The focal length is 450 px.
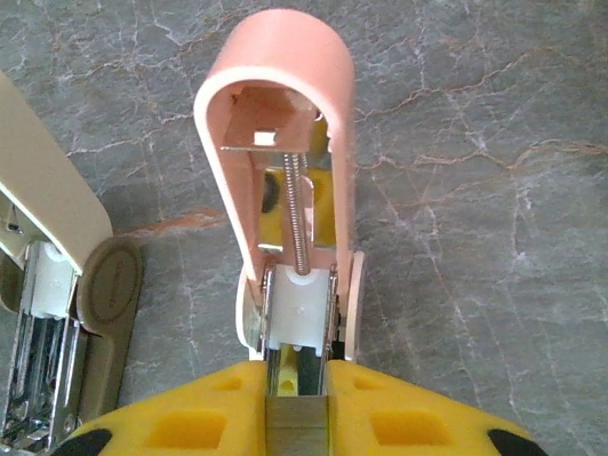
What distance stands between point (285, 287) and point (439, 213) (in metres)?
0.05

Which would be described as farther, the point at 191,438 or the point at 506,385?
the point at 506,385

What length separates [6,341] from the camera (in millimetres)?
138

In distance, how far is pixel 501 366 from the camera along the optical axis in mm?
113

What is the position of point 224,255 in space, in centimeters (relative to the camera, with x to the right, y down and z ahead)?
(-2.3, 0.8, 12.8)

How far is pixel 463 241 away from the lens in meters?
0.12

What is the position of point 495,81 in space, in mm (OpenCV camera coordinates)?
(52, -40, 120)

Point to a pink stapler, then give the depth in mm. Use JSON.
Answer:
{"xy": [285, 116], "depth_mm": 68}

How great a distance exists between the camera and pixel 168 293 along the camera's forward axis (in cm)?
13.0

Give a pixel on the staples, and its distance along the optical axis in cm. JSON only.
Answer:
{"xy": [300, 447], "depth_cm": 9.0}

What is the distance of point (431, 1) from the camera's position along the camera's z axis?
0.408 feet

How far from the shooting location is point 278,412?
89mm

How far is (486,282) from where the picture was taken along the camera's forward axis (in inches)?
4.55

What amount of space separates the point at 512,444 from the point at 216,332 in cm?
8.4

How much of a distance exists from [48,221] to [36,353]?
1.77 inches

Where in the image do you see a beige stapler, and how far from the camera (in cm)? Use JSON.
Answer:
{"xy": [8, 161], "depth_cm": 8.1}

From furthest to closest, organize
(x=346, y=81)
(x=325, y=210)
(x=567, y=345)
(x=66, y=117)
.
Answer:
(x=66, y=117)
(x=567, y=345)
(x=325, y=210)
(x=346, y=81)

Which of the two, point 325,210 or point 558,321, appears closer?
point 325,210

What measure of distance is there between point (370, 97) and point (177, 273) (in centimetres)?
7.5

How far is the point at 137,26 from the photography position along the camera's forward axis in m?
0.14
